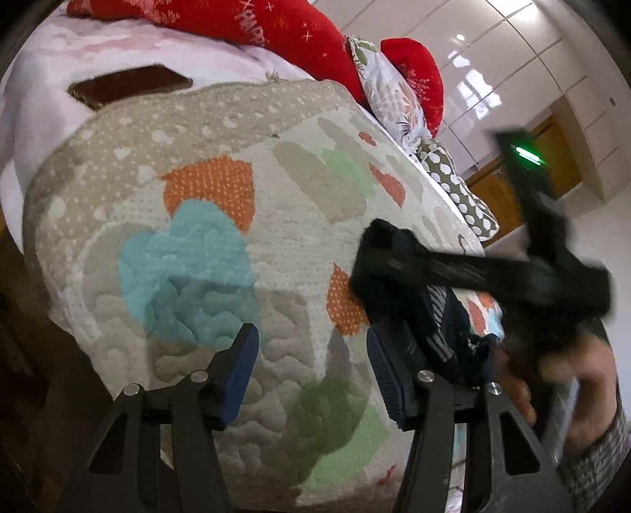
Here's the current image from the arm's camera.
Q: Give me the depth of the polka-dot cushion located at (457, 189). In m, please.
A: 0.705 m
Q: Guess how far the spot at (123, 187) is from the lens. In m, please.
A: 0.109 m
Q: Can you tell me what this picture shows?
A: It shows a bed covered with a heart-patterned quilt, with cushions and a phone-like dark object on it, while a hand works a black gripper near a dark cloth.
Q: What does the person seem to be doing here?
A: Someone appears to be using hand-held grippers to handle a dark piece of cloth on a bed.
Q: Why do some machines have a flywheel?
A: A flywheel stores rotational energy, which helps keep the machine's speed steady.
Q: How far from the camera would you say the spot located at (398, 284) is? In m, please.
A: 0.183 m
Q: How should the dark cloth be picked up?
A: Pinch a fold of it firmly between the gripper's jaws and lift slowly so it doesn't slip or drag the bedding along.
